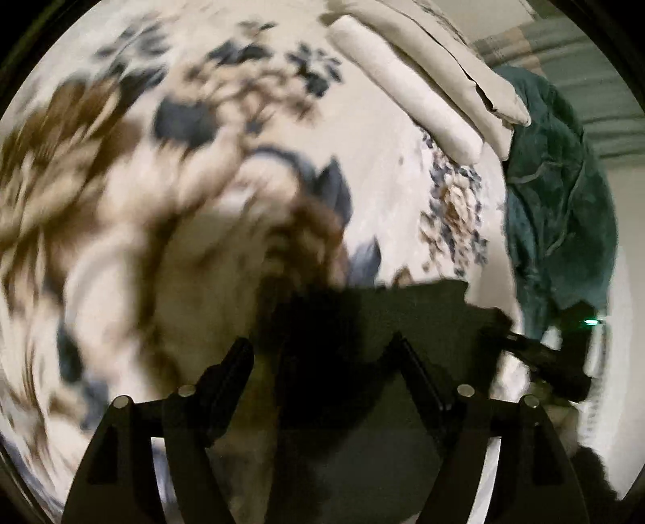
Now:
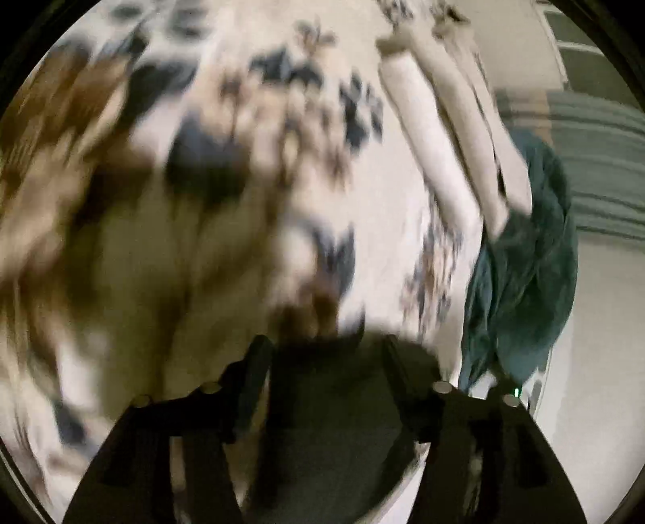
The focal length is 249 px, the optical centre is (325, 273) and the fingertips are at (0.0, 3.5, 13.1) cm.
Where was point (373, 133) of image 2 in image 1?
[334, 81]
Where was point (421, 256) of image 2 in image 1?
[433, 191]
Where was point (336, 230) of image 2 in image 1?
[315, 158]
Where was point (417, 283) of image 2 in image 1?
[438, 218]
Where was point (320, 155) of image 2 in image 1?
[283, 103]
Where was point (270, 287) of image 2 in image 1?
[254, 208]
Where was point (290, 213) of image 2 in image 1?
[263, 146]
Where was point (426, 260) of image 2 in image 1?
[441, 196]
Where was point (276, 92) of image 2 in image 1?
[229, 69]
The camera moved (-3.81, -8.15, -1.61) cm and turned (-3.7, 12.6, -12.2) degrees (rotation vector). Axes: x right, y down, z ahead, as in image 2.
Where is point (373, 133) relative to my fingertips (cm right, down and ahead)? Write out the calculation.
Match in image 1: (334, 81)
Lens distortion: too large to triangulate
Depth by eye ≈ 22.7 cm
Right of the camera ≈ 5.0 cm
Down from the camera ≈ -14.7 cm
Offset = (right, down, depth) − fingertips = (5.0, -14.7, 22.7) − (0.0, 3.5, 13.1) = (5.0, -18.2, 9.6) cm
Between the fingers? no
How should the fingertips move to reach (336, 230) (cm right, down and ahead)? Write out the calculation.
Match in image 1: (315, 158)
Lens distortion: too large to triangulate
Depth by eye ≈ 20.8 cm
Right of the camera = (x − centre x) × depth ÷ focal length = (336 − 325) × 20.8 ÷ 249 = 0.9 cm
Down from the camera = (y − centre y) × depth ÷ focal length = (230 − 273) × 20.8 ÷ 249 = -3.6 cm
Offset = (right, down, depth) − fingertips = (0.9, -3.6, 20.8) − (0.0, 3.5, 13.1) = (0.9, -7.1, 7.7) cm
Between the fingers? no
